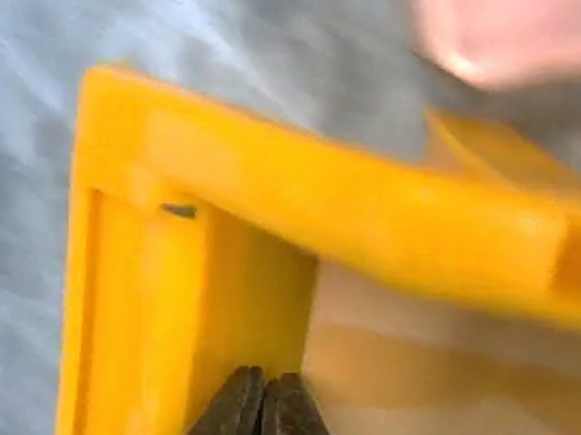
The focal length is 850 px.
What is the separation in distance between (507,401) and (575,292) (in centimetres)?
8.6

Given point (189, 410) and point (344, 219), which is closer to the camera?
point (344, 219)

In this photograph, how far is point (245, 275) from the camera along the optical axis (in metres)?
0.123

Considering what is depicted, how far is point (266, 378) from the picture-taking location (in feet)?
0.458

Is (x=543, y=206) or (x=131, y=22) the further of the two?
(x=131, y=22)

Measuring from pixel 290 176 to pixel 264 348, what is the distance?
0.062m

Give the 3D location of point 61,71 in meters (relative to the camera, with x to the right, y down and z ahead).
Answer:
(-0.039, -0.024, 0.145)

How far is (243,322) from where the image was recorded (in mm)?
128

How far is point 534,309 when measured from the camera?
7.0cm

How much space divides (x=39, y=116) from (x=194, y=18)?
0.032 m

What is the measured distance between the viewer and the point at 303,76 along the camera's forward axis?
0.472 ft

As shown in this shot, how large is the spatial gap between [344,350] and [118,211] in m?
0.051

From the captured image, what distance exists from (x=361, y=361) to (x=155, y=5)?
0.230 feet

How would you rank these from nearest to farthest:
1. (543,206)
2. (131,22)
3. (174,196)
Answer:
(543,206) < (174,196) < (131,22)

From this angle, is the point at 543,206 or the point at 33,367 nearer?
the point at 543,206

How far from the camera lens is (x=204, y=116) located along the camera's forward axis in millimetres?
95

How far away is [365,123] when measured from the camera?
0.146m

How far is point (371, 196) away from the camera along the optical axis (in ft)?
0.233

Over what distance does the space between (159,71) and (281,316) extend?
46mm

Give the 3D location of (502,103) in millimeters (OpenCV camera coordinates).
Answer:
(36, -19, 144)

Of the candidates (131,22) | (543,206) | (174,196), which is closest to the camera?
(543,206)

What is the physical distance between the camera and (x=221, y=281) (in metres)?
0.118

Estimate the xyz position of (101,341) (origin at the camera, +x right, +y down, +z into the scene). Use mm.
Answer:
(-29, 19, 128)
